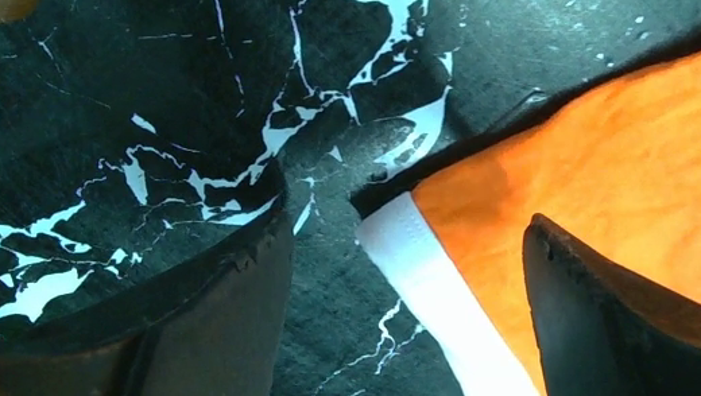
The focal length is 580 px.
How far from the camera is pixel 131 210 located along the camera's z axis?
15.6cm

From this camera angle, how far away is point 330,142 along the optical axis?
14.8 centimetres

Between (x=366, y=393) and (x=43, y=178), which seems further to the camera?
(x=366, y=393)

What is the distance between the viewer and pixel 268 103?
0.14 meters

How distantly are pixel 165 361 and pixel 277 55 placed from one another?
0.08 meters

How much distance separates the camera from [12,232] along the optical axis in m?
0.16

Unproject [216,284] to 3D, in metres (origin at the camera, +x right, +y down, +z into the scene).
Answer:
(-0.022, 0.014, 0.100)

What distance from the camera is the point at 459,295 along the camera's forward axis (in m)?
0.17

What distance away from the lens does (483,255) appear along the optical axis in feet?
0.54

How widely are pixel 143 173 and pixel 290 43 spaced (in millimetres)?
50

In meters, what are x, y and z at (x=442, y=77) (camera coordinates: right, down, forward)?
(0.023, -0.029, 0.139)

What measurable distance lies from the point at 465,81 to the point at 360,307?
0.258 ft

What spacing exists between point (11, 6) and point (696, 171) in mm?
160

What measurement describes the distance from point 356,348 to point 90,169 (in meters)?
0.10

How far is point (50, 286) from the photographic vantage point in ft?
0.55

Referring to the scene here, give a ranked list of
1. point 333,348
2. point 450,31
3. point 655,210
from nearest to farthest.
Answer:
point 450,31, point 655,210, point 333,348

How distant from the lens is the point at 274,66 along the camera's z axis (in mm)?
136

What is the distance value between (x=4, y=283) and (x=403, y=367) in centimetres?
12.0

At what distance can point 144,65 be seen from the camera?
13.4 centimetres

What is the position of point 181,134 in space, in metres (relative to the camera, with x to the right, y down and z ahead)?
(-0.040, -0.016, 0.145)

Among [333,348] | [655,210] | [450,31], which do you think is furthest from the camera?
[333,348]

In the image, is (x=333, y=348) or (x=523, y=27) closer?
(x=523, y=27)
